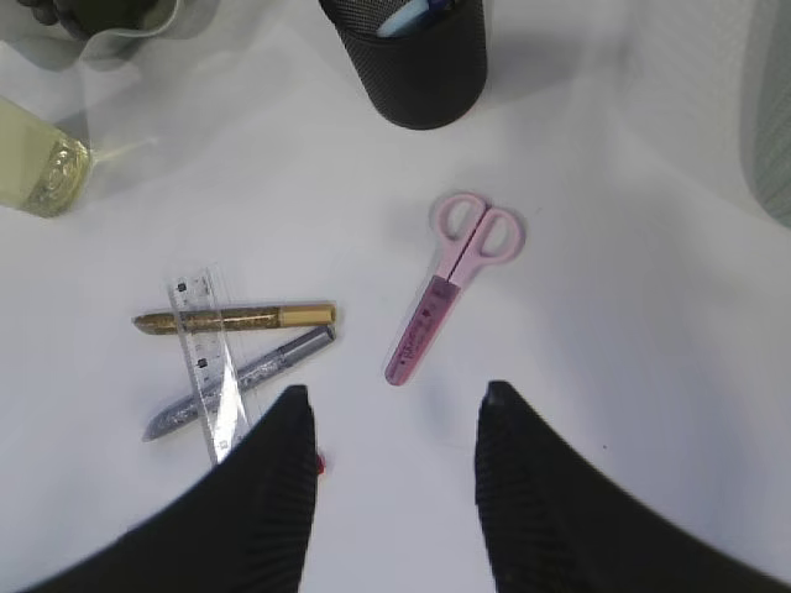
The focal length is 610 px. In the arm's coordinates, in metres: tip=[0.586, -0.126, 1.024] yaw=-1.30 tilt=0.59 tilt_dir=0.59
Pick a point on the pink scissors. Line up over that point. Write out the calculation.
Pink scissors: at (451, 284)
Going straight down, the gripper lands at: (469, 369)
Error right in the picture ≈ -0.009 m
Error up in the picture ≈ 0.049 m
Picture right, in the arm's axes = (cos(yaw), sin(yaw)) = (cos(-1.30), sin(-1.30)) = (0.267, -0.964)
Picture up, in the arm's axes = (-sin(yaw), cos(yaw)) = (0.964, 0.267)
Move = error right * picture right + error up * picture up = -0.009 * (0.267, -0.964) + 0.049 * (0.964, 0.267) = (0.045, 0.022) m
Target = tip + move = (0.586, -0.126) + (0.045, 0.022) = (0.631, -0.104) m
Length of the move = sqrt(0.045^2 + 0.022^2) = 0.050 m
Lined up before the move (within 0.02 m)? 0.050 >= 0.02, so no
